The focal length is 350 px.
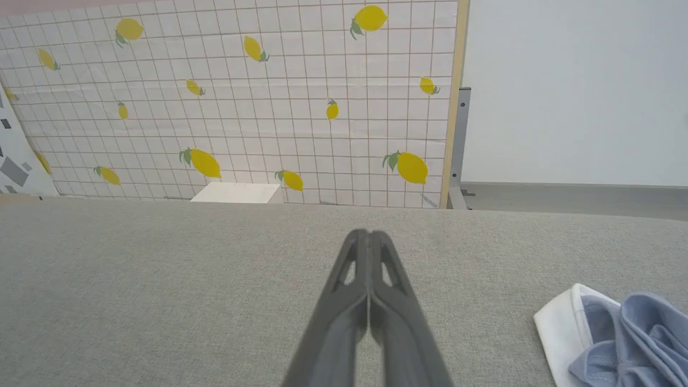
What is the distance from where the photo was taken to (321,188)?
96.7 cm

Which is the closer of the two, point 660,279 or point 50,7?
point 660,279

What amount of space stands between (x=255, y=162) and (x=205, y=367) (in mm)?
768

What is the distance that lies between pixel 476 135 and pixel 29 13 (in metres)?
1.20

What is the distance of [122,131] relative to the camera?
0.99 meters

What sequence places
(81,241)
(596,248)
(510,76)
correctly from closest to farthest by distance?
(596,248) → (81,241) → (510,76)

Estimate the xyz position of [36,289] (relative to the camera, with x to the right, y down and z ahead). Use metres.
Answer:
(-0.291, 0.090, 0.326)

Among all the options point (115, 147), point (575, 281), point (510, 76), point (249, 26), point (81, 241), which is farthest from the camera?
point (115, 147)

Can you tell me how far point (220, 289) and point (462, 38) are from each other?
690 millimetres

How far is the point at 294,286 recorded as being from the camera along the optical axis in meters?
0.31

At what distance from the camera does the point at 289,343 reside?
0.26 m

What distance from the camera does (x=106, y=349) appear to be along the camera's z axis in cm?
25.7

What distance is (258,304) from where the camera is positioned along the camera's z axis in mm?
292

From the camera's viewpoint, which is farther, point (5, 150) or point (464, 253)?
point (5, 150)

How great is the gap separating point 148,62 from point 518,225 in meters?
0.91

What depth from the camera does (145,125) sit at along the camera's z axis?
971 millimetres

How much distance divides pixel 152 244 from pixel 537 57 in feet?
3.11

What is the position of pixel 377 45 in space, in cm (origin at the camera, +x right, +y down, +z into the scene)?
(7.4, -32.1, 77.3)

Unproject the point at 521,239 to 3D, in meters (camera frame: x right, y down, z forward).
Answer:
(0.188, 0.049, 0.363)

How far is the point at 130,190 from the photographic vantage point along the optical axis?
3.522 ft

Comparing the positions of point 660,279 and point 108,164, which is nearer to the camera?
point 660,279

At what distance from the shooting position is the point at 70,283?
1.079 ft

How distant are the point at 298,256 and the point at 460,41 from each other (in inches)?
24.41
